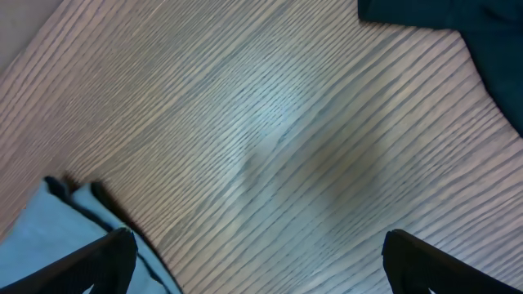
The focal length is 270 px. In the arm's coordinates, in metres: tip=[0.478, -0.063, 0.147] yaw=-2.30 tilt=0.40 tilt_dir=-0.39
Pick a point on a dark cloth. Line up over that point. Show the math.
Dark cloth: at (487, 20)
Going straight down, the gripper lands at: (283, 174)
Error right in the picture ≈ 0.161 m
Error up in the picture ≈ 0.129 m
Picture right, in the arm's axes = (cos(yaw), sin(yaw)) = (cos(-2.30), sin(-2.30)) = (-0.666, -0.746)
Picture up, in the arm's axes = (-sin(yaw), cos(yaw)) = (0.746, -0.666)
Move = error right * picture right + error up * picture up = 0.161 * (-0.666, -0.746) + 0.129 * (0.746, -0.666) = (-0.011, -0.206) m
New position = tip + move = (0.478, -0.063) + (-0.011, -0.206) = (0.467, -0.269) m
Length of the move = sqrt((-0.011)^2 + (-0.206)^2) = 0.206 m
Lined up before the move (within 0.02 m)? 0.206 >= 0.02, so no
